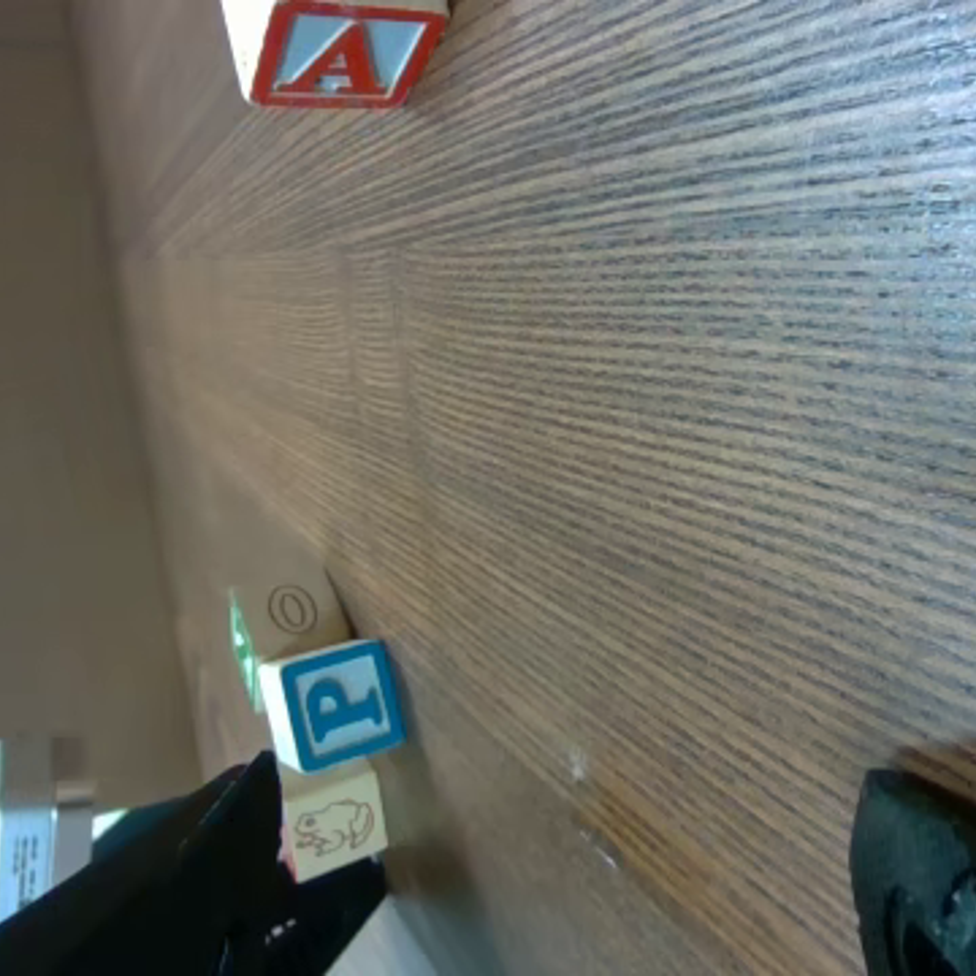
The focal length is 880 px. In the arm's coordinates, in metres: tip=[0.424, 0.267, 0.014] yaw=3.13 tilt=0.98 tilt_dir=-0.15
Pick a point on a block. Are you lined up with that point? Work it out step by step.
Block: at (340, 47)
Going straight down, the gripper lands at: (760, 726)
Error right in the picture ≈ -0.088 m
Error up in the picture ≈ 0.087 m
Picture right, in the arm's axes = (cos(yaw), sin(yaw)) = (cos(3.13), sin(3.13)) = (-1.000, 0.012)
Picture up, in the arm's axes = (-sin(yaw), cos(yaw)) = (-0.012, -1.000)
Move = error right × picture right + error up × picture up = -0.088 × (-1.000, 0.012) + 0.087 × (-0.012, -1.000) = (0.087, -0.088) m
New position = tip + move = (0.424, 0.267) + (0.087, -0.088) = (0.511, 0.179) m
Length of the move = √(0.087² + (-0.088)²) = 0.124 m
Lined up (within 0.02 m)? 0.124 ≥ 0.02, so no
